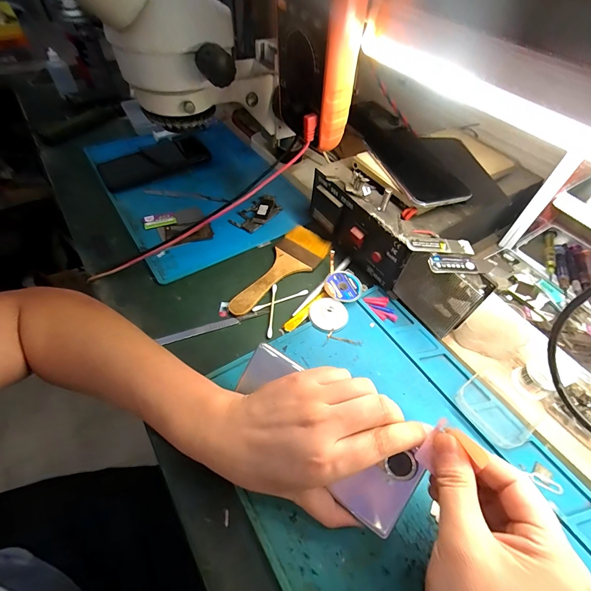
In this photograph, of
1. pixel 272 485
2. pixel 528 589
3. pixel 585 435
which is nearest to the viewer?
pixel 528 589

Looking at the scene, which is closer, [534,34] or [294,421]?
[294,421]

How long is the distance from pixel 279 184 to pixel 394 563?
0.446m

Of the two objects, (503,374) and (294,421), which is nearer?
(294,421)

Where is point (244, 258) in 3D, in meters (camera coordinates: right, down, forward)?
(-0.066, -0.048, 0.412)

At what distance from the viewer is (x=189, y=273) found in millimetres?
391

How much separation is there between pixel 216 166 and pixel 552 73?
0.477 meters

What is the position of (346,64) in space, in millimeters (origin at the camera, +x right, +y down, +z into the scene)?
(43, -196, 268)

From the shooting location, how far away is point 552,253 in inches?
16.52

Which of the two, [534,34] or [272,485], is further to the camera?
[534,34]

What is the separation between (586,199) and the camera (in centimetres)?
36.9

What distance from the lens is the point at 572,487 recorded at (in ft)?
0.882

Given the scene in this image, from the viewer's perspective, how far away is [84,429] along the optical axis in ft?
3.325

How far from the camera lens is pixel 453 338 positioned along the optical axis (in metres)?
0.359

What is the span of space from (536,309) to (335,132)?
1.043 feet

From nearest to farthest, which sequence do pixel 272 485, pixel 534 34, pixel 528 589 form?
1. pixel 528 589
2. pixel 272 485
3. pixel 534 34

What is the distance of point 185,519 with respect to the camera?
24.1 centimetres

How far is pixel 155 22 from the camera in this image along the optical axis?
0.947 feet

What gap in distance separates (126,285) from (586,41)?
62.2 cm

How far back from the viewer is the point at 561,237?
1.540 feet

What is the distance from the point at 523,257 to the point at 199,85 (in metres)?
0.458

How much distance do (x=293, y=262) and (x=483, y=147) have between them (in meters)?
0.281

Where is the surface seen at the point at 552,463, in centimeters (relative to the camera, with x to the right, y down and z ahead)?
(22.8, 14.9, 28.0)
